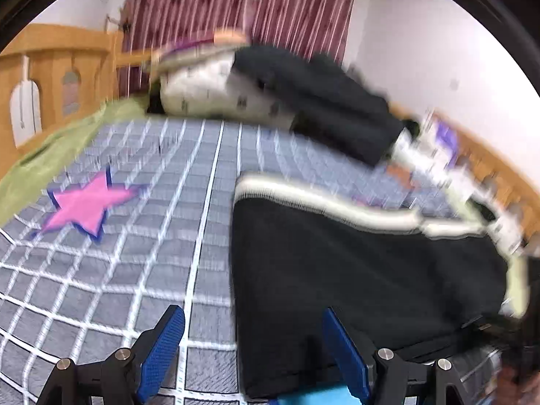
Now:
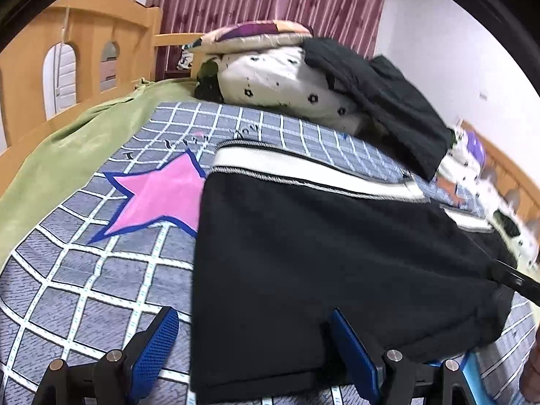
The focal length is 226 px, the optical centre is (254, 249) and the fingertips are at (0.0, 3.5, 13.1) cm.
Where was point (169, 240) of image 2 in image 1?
[68, 243]
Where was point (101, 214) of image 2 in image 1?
[38, 222]
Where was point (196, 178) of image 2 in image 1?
[104, 192]
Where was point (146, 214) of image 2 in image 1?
[60, 222]
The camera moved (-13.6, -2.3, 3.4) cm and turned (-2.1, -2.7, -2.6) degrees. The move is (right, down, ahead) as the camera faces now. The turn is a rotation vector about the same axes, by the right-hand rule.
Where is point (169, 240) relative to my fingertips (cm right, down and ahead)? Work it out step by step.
In image 1: (68, 243)
Lens distortion: too large to triangulate
Estimated depth ≈ 16.9 cm
Right of the camera ≈ -6.7 cm
Down from the camera ≈ -0.7 cm
From the fingertips = (right, down, depth) − fingertips = (-6.7, -0.7, 16.9) − (0.0, 3.5, 13.1) = (-6.7, -4.2, 3.8) cm
Between the fingers? no
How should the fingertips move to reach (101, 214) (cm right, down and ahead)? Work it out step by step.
In image 1: (38, 222)
Lens distortion: too large to triangulate
Estimated depth ≈ 17.4 cm
Right of the camera ≈ -14.3 cm
Down from the camera ≈ -3.3 cm
From the fingertips = (right, down, depth) − fingertips = (-14.3, -3.3, 17.4) − (0.0, 3.5, 13.1) = (-14.3, -6.8, 4.3) cm
Between the fingers? no
